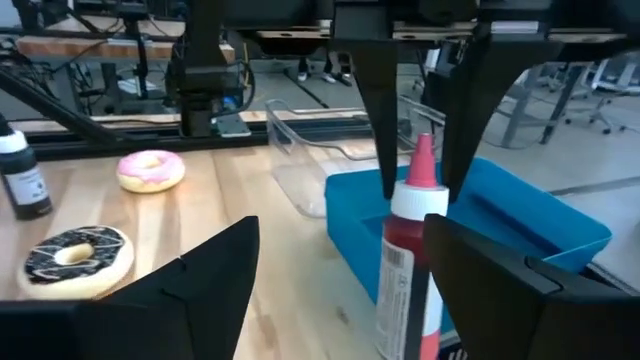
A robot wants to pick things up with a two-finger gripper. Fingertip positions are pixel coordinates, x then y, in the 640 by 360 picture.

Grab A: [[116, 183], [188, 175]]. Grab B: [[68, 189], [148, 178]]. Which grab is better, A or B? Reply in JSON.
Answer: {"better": "A", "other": "finger_hits_object"}

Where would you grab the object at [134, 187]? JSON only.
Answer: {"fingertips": [[116, 182], [188, 172]]}

